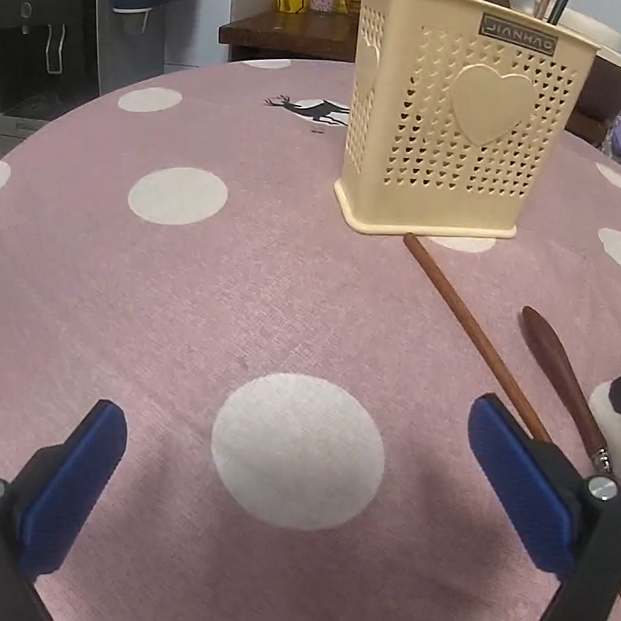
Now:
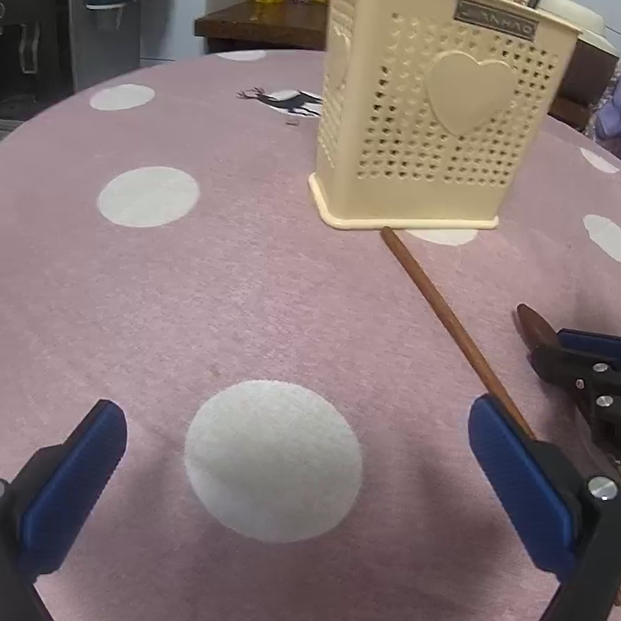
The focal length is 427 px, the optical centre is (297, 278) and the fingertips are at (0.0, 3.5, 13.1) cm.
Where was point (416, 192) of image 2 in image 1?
[439, 200]
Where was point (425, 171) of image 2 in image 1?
[448, 180]
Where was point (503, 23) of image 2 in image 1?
[525, 38]
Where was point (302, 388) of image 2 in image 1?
[327, 382]
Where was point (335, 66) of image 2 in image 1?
[364, 75]
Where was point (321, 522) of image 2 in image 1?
[343, 511]
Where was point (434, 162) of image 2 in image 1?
[456, 171]
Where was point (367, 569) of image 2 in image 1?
[387, 558]
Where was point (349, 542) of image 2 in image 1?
[370, 532]
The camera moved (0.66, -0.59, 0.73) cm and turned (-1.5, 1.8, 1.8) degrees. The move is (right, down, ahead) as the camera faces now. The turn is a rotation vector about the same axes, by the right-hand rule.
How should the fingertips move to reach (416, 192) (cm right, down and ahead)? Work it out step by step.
Same point in image 1: (439, 200)
Lens distortion: small
With the camera's turn undone = (439, 200) rotated by (1.5, -1.8, -1.8) degrees = (422, 185)
Parallax in y = 185 - 192 = -7 px, too small to triangulate
Depth by eye ~ 25.0 cm
Right of the camera ~ 7.3 cm
Down from the camera ~ -5.3 cm
Offset = (right, down, depth) - fingertips = (7.3, -5.3, 25.0) - (0.0, 3.5, 13.1) = (7.3, -8.8, 11.9) cm
Would closing now pinch that exact spot? no
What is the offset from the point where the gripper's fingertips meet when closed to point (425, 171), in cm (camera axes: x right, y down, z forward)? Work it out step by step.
Same point in image 1: (448, 180)
Lens distortion: small
With the camera's turn undone = (448, 180) rotated by (1.5, -1.8, -1.8) degrees = (431, 165)
Parallax in x = 431 - 425 = 6 px, too small to triangulate
Depth by eye ~ 23.9 cm
Right of the camera ~ 7.6 cm
Down from the camera ~ -6.3 cm
Offset = (right, down, depth) - fingertips = (7.6, -6.3, 23.9) - (0.0, 3.5, 13.1) = (7.6, -9.8, 10.8) cm
Would closing now pinch that exact spot? no
